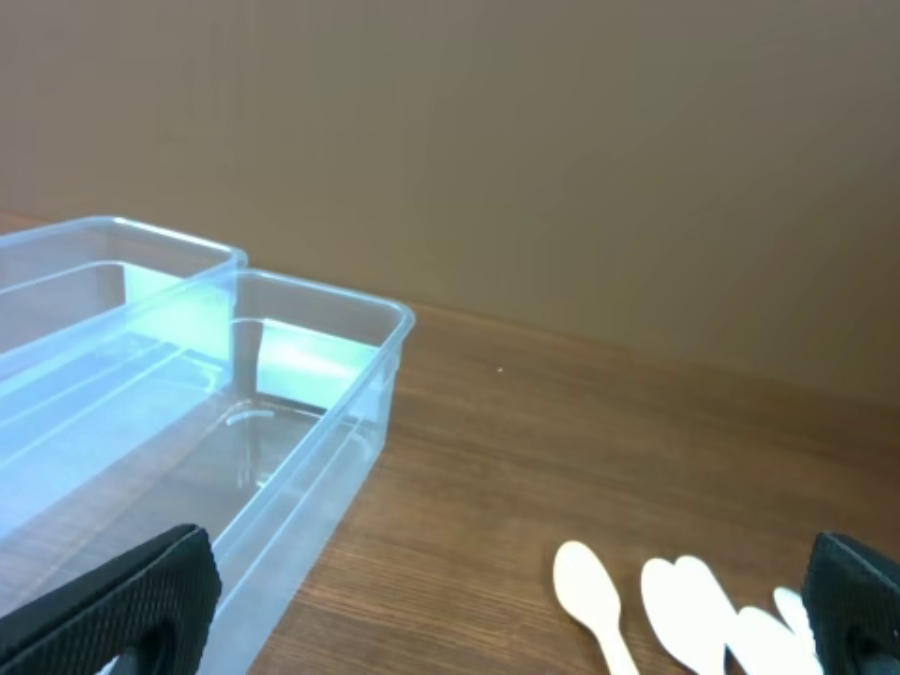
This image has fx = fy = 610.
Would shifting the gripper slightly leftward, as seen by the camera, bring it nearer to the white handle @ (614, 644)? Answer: No.
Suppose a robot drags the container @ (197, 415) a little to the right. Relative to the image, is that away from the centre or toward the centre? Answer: Toward the centre.
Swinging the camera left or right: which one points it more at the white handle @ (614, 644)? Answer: Right.
